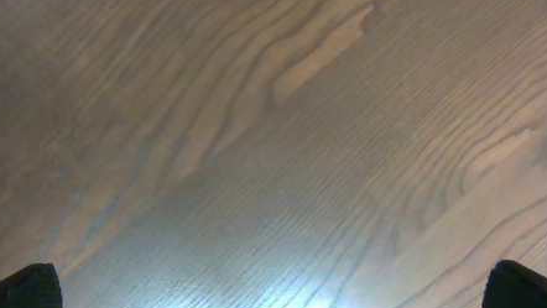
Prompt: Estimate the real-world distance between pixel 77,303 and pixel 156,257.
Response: 2.8 in

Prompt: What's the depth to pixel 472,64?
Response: 14.8 in

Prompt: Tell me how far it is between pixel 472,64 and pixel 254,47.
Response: 8.2 in

